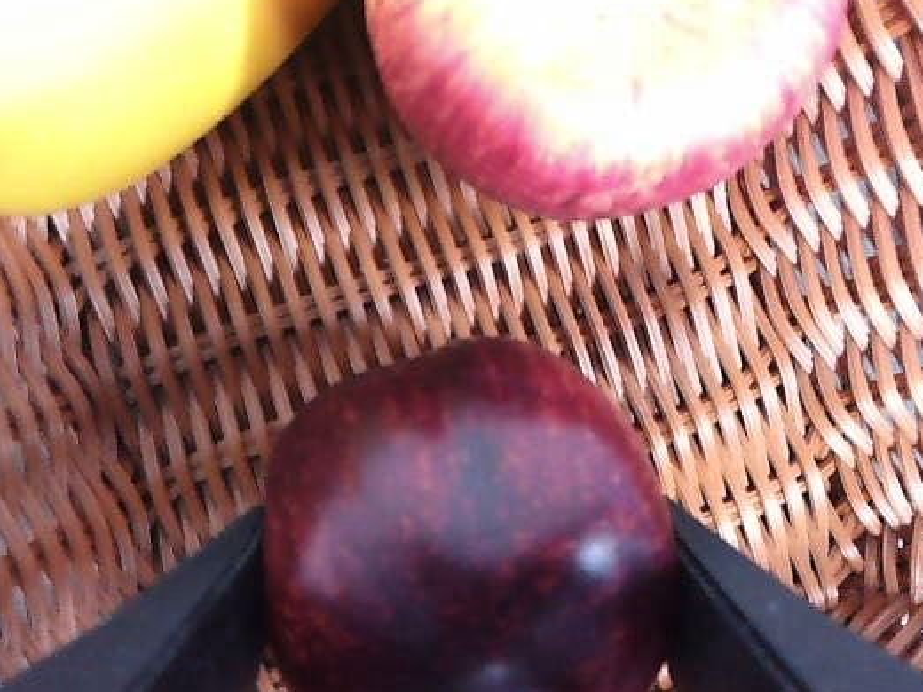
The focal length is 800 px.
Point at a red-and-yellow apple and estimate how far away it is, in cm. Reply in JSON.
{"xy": [613, 48], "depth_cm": 10.0}
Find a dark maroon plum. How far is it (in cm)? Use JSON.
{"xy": [471, 563], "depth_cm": 9.1}
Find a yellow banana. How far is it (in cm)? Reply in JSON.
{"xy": [82, 48], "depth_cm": 10.4}
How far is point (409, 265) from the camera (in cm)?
16.0
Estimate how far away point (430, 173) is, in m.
0.162
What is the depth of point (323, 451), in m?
0.101
